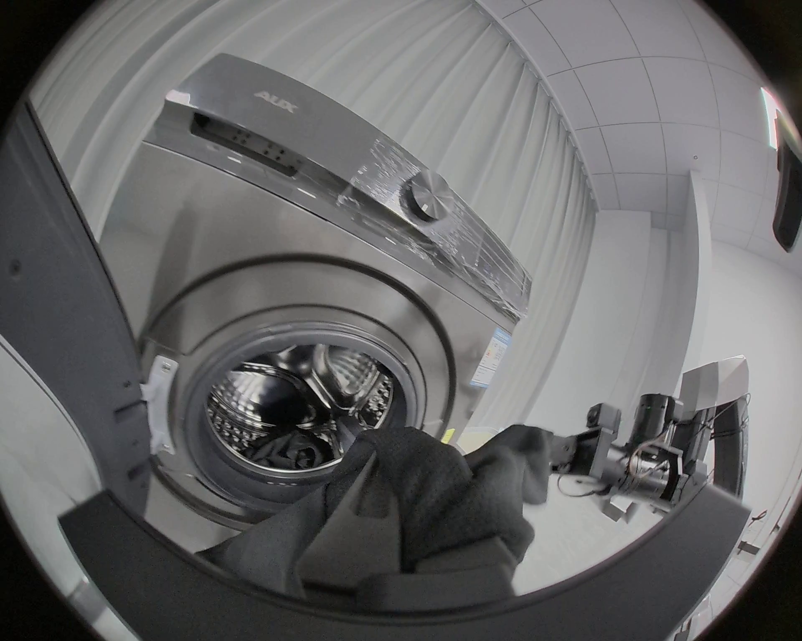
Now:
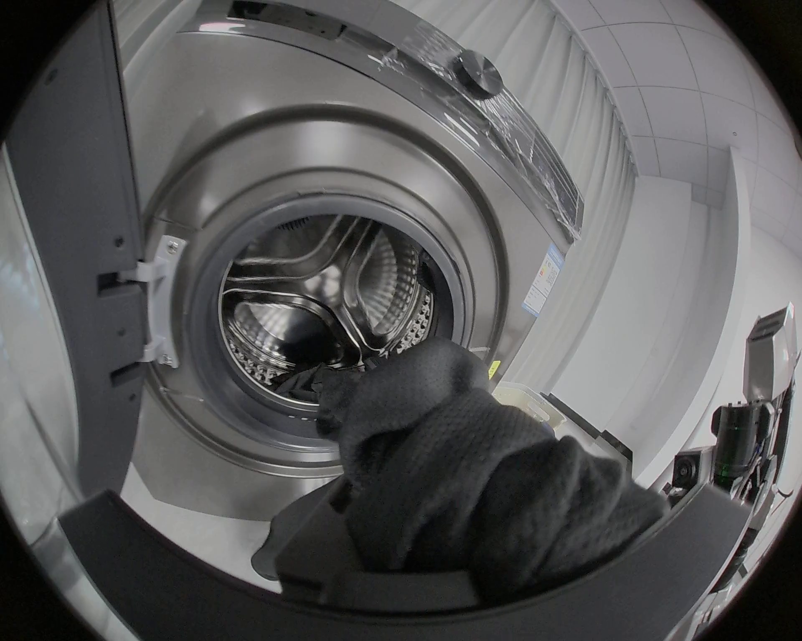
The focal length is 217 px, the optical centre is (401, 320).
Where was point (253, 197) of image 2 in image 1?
[232, 332]
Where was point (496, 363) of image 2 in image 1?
[451, 430]
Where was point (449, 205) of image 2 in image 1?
[400, 320]
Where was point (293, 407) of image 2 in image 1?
[272, 475]
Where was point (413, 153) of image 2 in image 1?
[367, 282]
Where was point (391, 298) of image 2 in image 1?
[356, 365]
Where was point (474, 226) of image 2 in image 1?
[422, 333]
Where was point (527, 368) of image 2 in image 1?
[497, 405]
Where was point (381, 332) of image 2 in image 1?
[349, 393]
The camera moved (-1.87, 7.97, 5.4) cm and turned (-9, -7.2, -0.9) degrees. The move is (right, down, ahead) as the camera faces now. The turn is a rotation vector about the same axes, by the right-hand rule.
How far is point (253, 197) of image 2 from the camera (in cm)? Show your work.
Match in image 1: (232, 332)
Lens distortion: too large to triangulate
Depth by eye ≈ 14.0 cm
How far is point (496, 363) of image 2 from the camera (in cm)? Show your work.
Match in image 1: (451, 430)
Lens distortion: too large to triangulate
Depth by eye ≈ 33.6 cm
